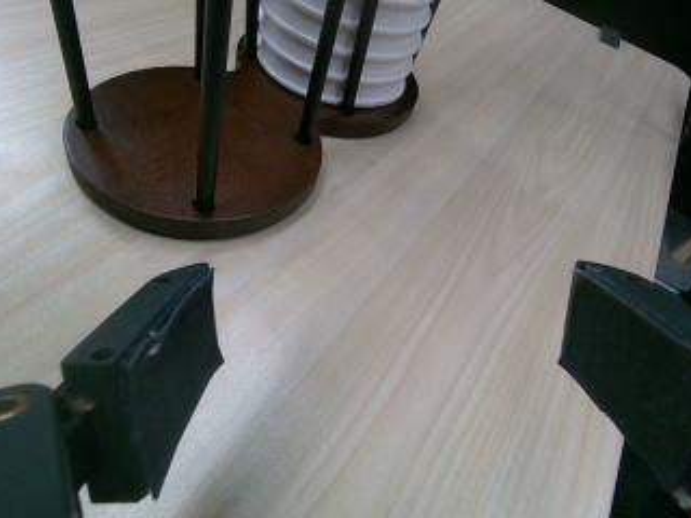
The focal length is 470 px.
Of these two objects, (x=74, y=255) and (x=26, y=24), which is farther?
(x=26, y=24)

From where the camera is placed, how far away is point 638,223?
0.273m

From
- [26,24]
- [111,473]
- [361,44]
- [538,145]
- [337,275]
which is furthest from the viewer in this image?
[538,145]

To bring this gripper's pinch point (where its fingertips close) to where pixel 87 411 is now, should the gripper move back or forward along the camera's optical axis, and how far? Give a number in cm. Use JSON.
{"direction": "back", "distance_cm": 5.3}

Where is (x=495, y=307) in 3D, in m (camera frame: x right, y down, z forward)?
(0.064, 0.021, 0.201)

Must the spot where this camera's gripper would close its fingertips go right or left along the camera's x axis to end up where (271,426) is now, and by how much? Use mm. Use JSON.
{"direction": "left", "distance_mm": 33}

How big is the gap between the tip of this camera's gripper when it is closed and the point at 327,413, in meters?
0.060

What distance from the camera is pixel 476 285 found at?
206 mm

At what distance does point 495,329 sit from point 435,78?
0.198m

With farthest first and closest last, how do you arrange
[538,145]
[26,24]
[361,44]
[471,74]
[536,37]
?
[536,37] > [471,74] > [538,145] > [26,24] > [361,44]

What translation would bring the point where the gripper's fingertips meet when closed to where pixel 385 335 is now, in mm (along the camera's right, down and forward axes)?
(5, 21, 64)

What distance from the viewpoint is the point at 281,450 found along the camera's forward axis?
142 millimetres

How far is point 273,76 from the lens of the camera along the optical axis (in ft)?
0.799

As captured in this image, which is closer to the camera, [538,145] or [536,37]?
[538,145]

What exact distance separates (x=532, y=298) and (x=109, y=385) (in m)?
0.188

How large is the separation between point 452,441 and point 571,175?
200 millimetres

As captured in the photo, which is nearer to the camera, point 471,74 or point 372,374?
point 372,374

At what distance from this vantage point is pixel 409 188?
0.236 m

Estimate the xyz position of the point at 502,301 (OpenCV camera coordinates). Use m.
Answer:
(0.068, 0.018, 0.204)

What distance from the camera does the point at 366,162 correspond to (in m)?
0.241

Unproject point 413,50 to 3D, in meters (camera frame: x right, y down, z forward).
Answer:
(0.035, -0.108, 0.243)

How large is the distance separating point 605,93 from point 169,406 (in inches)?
16.61

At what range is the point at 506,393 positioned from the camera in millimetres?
175

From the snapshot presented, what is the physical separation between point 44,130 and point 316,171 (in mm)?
117

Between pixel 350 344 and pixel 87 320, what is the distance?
0.089m

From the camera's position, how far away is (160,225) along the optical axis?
6.90 inches

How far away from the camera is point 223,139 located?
0.207 m
